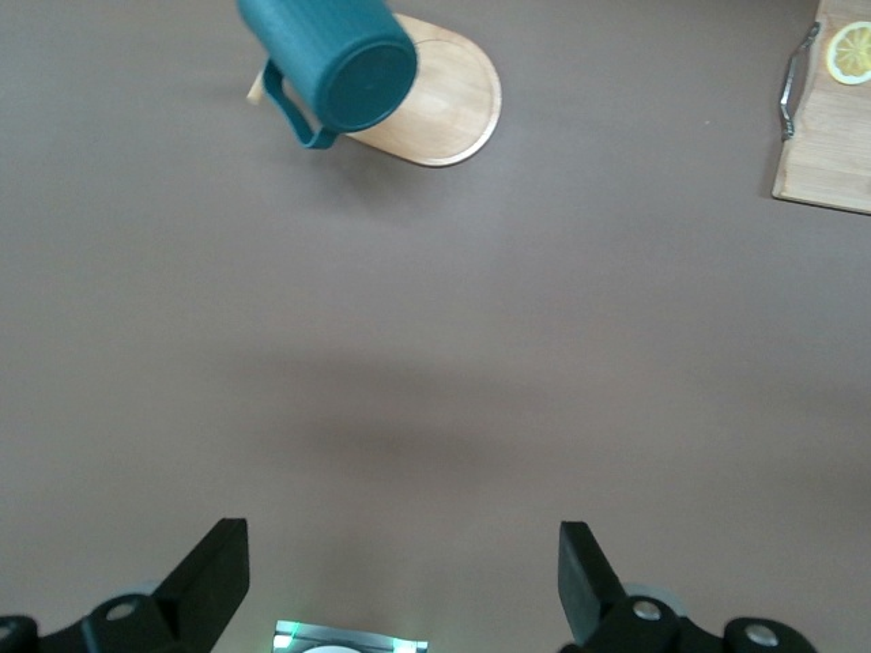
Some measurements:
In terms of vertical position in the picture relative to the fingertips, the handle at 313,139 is further up.
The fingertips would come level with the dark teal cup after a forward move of 170 mm.
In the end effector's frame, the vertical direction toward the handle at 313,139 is up.
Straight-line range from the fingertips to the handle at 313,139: 345 mm.
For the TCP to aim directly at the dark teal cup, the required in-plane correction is 48 mm left and 216 mm up.
